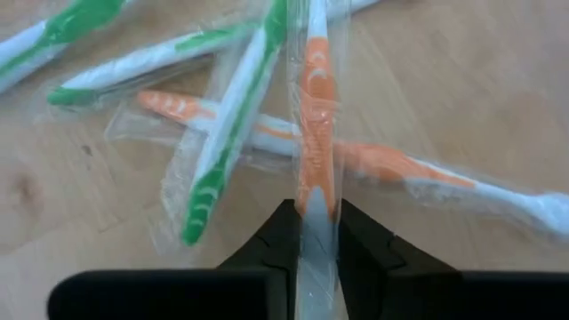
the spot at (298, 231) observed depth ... 3.3 inches
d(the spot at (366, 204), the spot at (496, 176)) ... 2.2 inches
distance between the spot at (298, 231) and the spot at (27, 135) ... 5.2 inches
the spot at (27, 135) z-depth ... 5.1 inches
